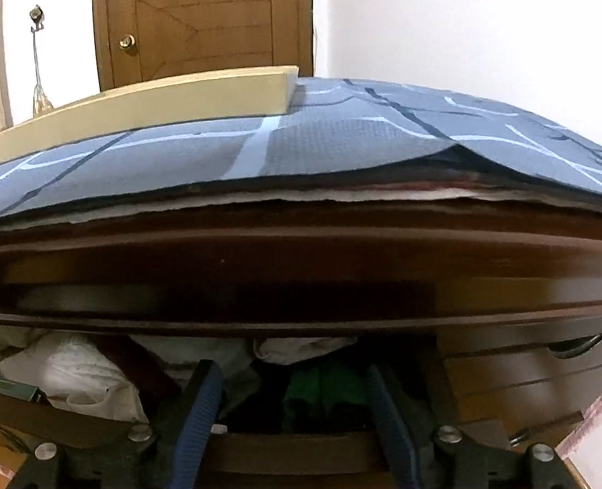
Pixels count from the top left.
[request] What depth does the camera see the point at (240,219) at?
Options: 9.7 centimetres | 20.1 centimetres
[reply] 9.7 centimetres
[request] Along the viewing direction, how far away is the point at (284,40)?
Options: 39.8 centimetres | 124.7 centimetres | 58.2 centimetres | 85.2 centimetres
[reply] 124.7 centimetres
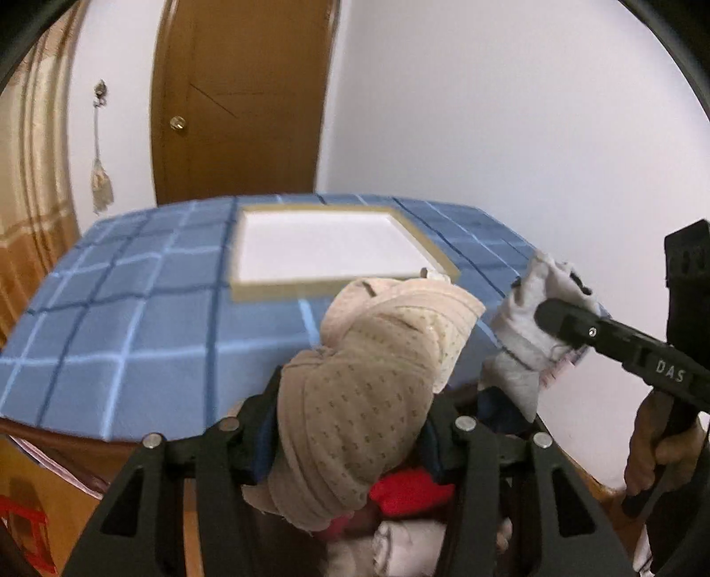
[request] What depth does the camera see the point at (384,77) at?
Options: 89.5 centimetres | 63.8 centimetres
[reply] 89.5 centimetres
[request] Along the viewing direction, how far away is the point at (344,180)?
Options: 233.5 centimetres | 136.8 centimetres
[reply] 136.8 centimetres
